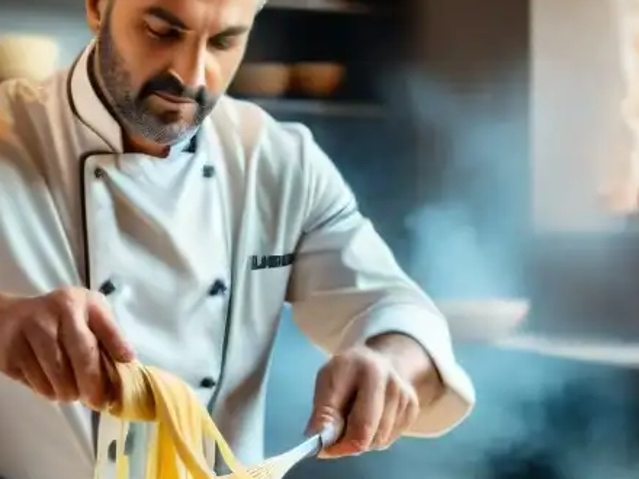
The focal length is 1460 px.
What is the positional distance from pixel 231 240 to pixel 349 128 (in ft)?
9.29

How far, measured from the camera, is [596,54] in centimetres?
485

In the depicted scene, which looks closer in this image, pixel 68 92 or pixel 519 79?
pixel 68 92

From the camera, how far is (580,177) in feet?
15.9

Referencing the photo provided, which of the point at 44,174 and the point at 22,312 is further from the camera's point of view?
the point at 44,174

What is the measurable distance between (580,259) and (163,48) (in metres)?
2.78

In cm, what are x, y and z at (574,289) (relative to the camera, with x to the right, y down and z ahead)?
(82, 16, 472)

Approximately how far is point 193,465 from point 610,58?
336 cm

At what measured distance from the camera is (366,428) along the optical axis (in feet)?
6.45

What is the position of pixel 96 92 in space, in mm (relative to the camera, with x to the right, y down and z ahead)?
(-378, -250, 2456)

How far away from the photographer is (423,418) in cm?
226

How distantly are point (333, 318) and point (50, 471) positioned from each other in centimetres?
55

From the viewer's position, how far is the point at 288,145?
266 centimetres

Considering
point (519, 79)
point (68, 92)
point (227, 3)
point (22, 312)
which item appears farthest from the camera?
point (519, 79)

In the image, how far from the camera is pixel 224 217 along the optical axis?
2560 millimetres

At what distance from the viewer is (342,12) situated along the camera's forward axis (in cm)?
524

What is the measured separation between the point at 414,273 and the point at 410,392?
3.02 meters

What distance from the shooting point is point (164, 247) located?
2476mm

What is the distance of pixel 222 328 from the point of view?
252 cm

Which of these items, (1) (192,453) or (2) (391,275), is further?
(2) (391,275)

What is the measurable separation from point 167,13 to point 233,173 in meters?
0.53

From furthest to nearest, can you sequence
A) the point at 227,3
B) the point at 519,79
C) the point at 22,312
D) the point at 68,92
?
the point at 519,79 → the point at 68,92 → the point at 227,3 → the point at 22,312

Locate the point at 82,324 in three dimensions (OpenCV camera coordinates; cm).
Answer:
(-28, 10, 169)
